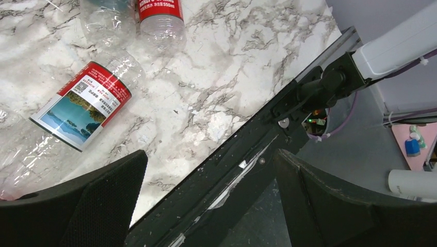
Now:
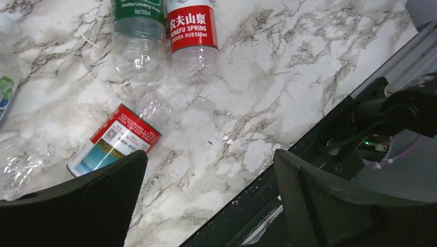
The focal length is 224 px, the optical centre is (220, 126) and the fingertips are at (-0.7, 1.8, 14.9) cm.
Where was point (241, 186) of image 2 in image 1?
[206, 154]
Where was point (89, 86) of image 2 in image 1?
[52, 47]
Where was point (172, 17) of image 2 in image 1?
out of view
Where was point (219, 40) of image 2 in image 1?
[184, 17]
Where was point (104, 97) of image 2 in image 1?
[69, 60]
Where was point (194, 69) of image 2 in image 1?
[162, 36]
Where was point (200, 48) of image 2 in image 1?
[168, 17]
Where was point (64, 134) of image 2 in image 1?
[21, 94]
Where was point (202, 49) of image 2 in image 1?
[170, 18]
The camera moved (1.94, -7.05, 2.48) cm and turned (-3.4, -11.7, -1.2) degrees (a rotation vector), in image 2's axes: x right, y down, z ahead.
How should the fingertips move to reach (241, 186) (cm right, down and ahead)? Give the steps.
Same point in image 1: (206, 154)
Lens distortion: small
With the camera's turn undone = (206, 154) rotated by (3.4, 11.7, 1.2) degrees = (251, 141)
Disparity in y = 141 - 186 = -45 px
Pixels from centre = 141 - 126 = 15 px
Depth = (focal length * move down - pixels from centre * move ahead) / disparity = (224 * (-7.05) - 15 * 2.48) / (-45) = (-1579.2 - 37.2) / (-45) = -1616.4 / (-45) = 35.9 cm
Right of the camera = (x - centre x) * depth / focal length = (241 - 220) * 35.9 / 224 = 3.4 cm
Down from the camera = (y - centre y) * depth / focal length = (186 - 126) * 35.9 / 224 = 9.6 cm
From the fingertips = (right, down, depth) - fingertips = (3.4, 9.6, 35.9) - (-0.7, 1.8, 14.9) = (4.1, 7.8, 21.0) cm
Between the fingers? no
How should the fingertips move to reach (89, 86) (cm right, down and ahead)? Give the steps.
Same point in image 1: (52, 47)
Lens distortion: small
With the camera's turn undone = (52, 47) rotated by (3.4, 11.7, 1.2) degrees = (114, 39)
Disparity in y = 39 - 86 = -47 px
Pixels from centre = 39 - 126 = -87 px
Depth = (focal length * move down - pixels from centre * move ahead) / disparity = (224 * (-7.05) - (-87) * 2.48) / (-47) = (-1579.2 - (-215.76)) / (-47) = -1363.44 / (-47) = 29.0 cm
Right of the camera = (x - centre x) * depth / focal length = (89 - 220) * 29.0 / 224 = -17.0 cm
Down from the camera = (y - centre y) * depth / focal length = (86 - 126) * 29.0 / 224 = -5.2 cm
From the fingertips = (right, down, depth) - fingertips = (-17.0, -5.2, 29.0) - (-0.7, 1.8, 14.9) = (-16.3, -7.0, 14.1) cm
Between the fingers? no
